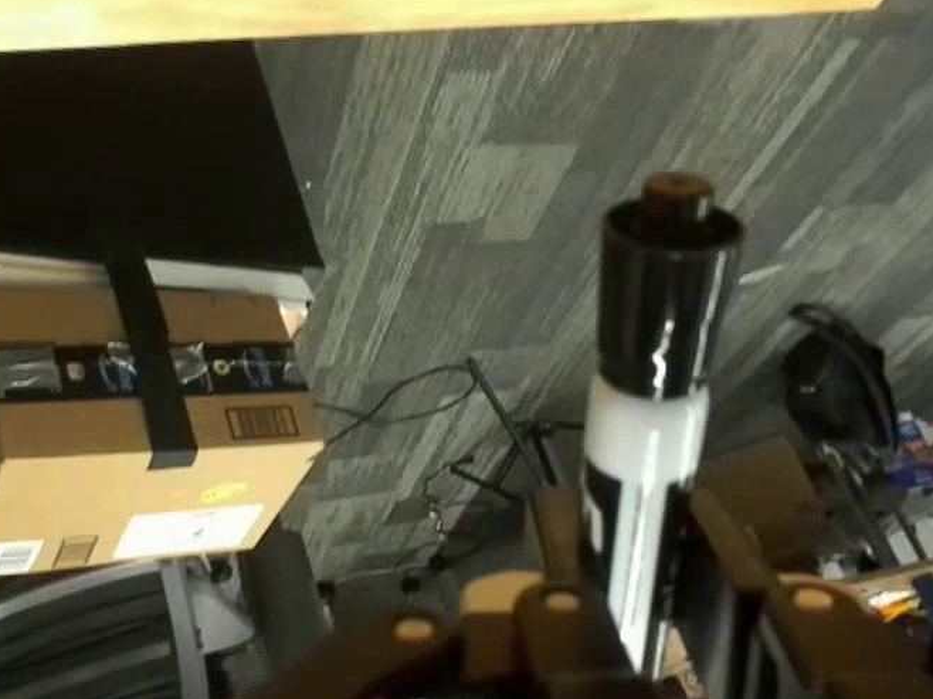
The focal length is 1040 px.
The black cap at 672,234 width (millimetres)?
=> I'd estimate 16 mm.
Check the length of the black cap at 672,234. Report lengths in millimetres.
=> Probably 30 mm.
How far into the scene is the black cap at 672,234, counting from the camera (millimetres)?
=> I'd estimate 133 mm.
